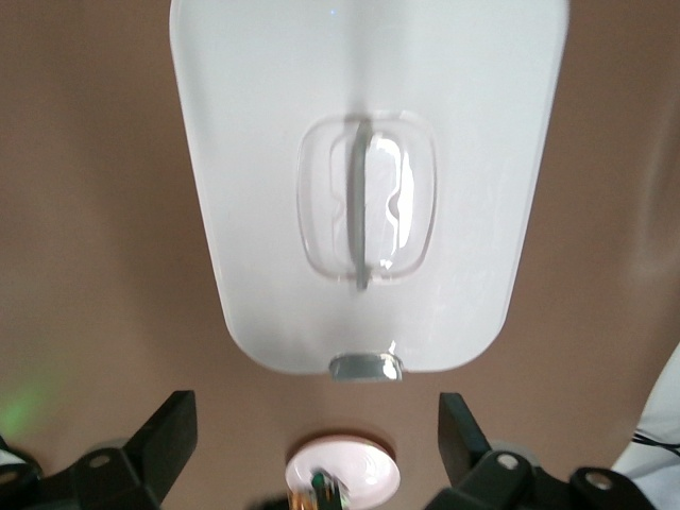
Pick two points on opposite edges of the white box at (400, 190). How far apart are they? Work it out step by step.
Physical size ≈ 23.6 cm
Edge pixels: (197, 190), (533, 190)
Size in the image = 533 − 197 = 336 px
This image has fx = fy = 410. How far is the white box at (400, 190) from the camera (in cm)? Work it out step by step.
Distance = focal length × physical size / size in the image = 410 × 23.6 / 336 = 28.8 cm
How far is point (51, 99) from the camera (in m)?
0.397
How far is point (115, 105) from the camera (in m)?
0.400
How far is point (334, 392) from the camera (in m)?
0.579
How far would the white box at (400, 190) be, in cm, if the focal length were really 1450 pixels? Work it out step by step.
Distance = focal length × physical size / size in the image = 1450 × 23.6 / 336 = 101.8 cm
